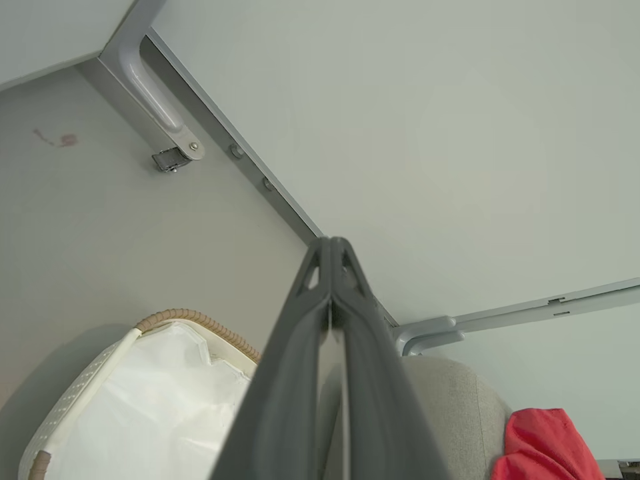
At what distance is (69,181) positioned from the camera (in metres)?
0.453

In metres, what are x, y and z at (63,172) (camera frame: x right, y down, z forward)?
(-0.366, -0.097, 0.451)

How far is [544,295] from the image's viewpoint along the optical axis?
75.1 cm

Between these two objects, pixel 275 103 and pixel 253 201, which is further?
pixel 253 201

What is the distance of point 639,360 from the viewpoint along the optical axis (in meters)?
0.799

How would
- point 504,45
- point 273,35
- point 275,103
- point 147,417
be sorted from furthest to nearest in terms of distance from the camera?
point 275,103 > point 273,35 > point 504,45 > point 147,417

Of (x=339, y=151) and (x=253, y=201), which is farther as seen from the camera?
(x=253, y=201)

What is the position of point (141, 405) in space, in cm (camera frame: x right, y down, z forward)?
(-21.6, 20.0, 39.1)

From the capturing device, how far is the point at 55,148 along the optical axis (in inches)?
17.72

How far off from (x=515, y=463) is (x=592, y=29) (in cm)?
62.1

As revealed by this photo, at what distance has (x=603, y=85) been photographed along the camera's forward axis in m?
0.444

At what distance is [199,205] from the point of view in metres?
0.623

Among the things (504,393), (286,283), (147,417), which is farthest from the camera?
(504,393)

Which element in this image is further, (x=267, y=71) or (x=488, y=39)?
(x=267, y=71)

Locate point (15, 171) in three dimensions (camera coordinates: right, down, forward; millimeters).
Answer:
(-397, -90, 404)

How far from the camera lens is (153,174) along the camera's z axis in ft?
1.851

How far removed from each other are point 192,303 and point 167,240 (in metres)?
0.114

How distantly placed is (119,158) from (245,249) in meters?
0.279

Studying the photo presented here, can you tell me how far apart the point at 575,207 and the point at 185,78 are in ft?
2.524

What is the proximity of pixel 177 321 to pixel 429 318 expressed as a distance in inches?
28.10

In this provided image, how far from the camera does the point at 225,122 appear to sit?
0.644 meters

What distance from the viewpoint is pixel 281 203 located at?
826mm

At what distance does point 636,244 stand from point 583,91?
1.153 feet
